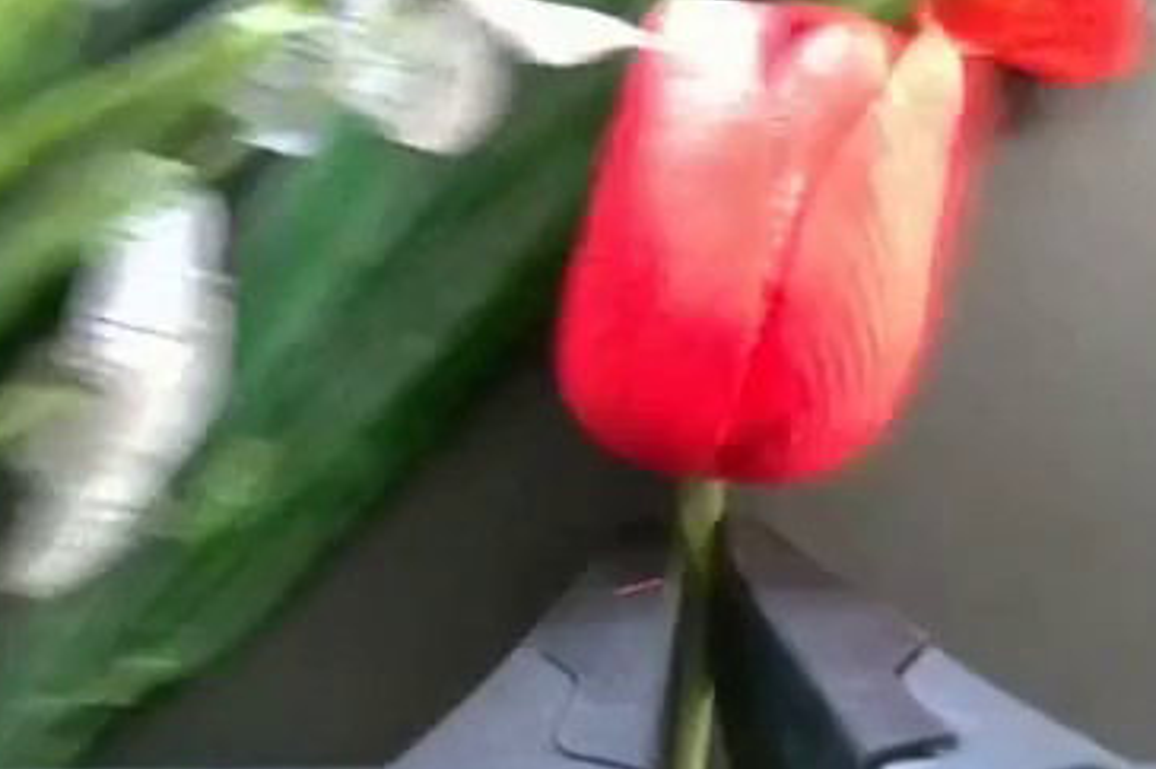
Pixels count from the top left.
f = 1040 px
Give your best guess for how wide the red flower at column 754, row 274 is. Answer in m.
About 0.030 m, judging by the image.
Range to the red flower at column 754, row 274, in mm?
Close to 84 mm.
